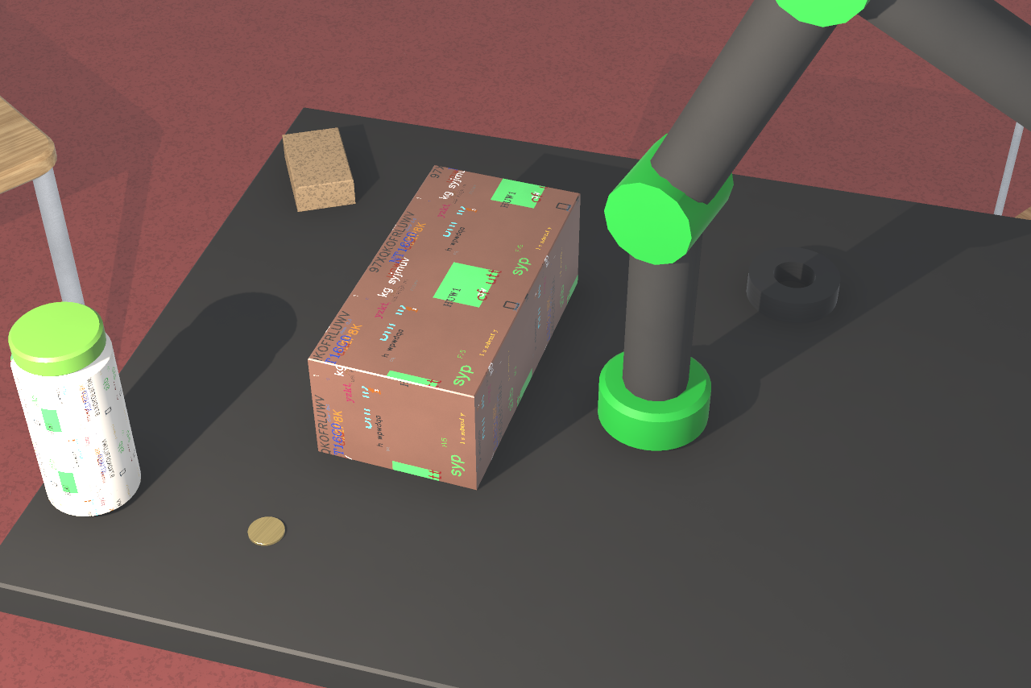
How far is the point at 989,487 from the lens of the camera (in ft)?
3.473

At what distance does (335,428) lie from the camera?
1063 mm

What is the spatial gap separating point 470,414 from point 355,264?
271 millimetres

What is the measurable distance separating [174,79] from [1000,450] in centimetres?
223.5

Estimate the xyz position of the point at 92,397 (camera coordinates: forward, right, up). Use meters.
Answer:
(0.973, -0.260, -0.033)

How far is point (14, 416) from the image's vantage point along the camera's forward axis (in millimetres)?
2311

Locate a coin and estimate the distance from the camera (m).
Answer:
(266, 531), 1.027 m

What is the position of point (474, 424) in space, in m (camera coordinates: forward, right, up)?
(1.016, -0.026, -0.051)

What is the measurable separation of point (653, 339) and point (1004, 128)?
2.047 metres

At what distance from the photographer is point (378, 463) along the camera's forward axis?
1.071 m

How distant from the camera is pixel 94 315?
0.976 metres

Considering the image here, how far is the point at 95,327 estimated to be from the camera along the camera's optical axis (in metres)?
0.968

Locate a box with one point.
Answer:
[447,326]

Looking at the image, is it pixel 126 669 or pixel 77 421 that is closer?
pixel 77 421

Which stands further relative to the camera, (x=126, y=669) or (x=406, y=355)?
(x=126, y=669)

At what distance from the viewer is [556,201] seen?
3.800 feet

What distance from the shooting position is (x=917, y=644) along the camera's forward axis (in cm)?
96.0

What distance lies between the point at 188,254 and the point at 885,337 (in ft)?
5.410
